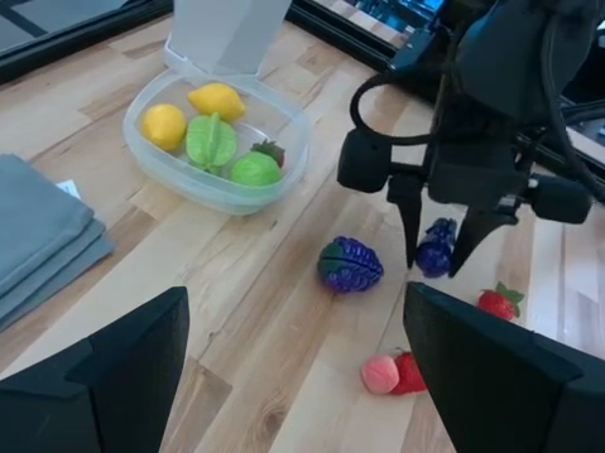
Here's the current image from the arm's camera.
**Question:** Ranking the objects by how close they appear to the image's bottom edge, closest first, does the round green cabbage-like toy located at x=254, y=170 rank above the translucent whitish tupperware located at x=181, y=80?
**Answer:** yes

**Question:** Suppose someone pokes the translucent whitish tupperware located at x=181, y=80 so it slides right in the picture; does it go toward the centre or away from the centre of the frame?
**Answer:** toward the centre

